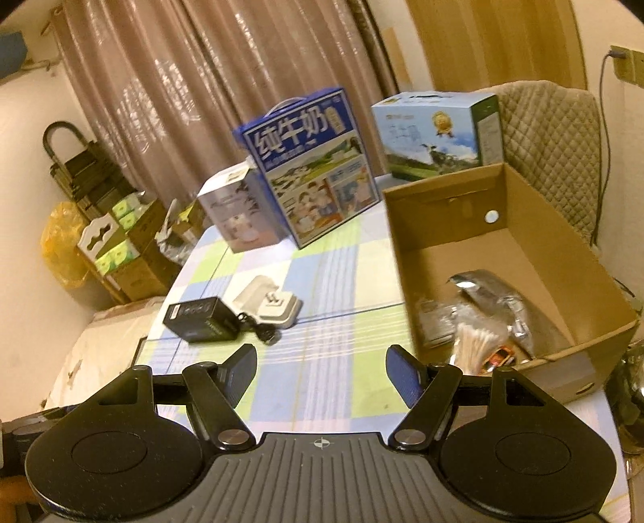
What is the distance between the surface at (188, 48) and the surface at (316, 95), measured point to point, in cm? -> 127.3 centimetres
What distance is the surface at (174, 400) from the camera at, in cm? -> 7.9 centimetres
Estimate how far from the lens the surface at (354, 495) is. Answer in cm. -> 3.9 centimetres
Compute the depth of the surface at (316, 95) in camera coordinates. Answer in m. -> 0.515 metres
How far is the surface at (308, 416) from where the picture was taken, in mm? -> 357 millimetres
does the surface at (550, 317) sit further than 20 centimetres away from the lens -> yep
